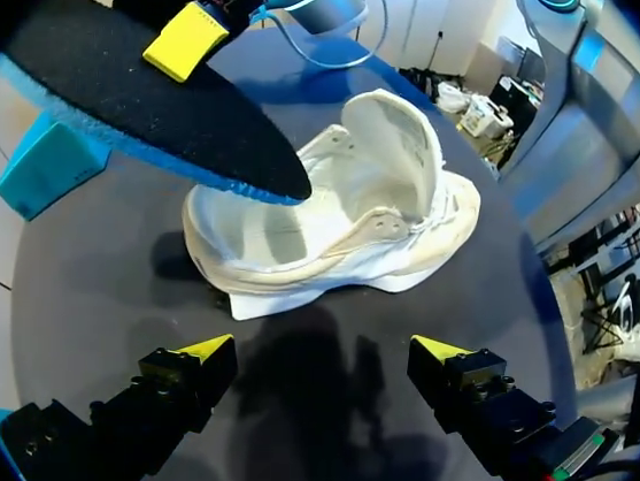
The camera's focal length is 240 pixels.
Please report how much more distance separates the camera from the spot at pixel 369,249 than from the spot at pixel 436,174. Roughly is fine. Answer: approximately 48 millimetres
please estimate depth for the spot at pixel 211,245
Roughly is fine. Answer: approximately 125 millimetres
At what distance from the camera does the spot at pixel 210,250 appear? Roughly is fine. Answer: approximately 127 millimetres
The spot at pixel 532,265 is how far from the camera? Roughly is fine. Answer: approximately 254 millimetres
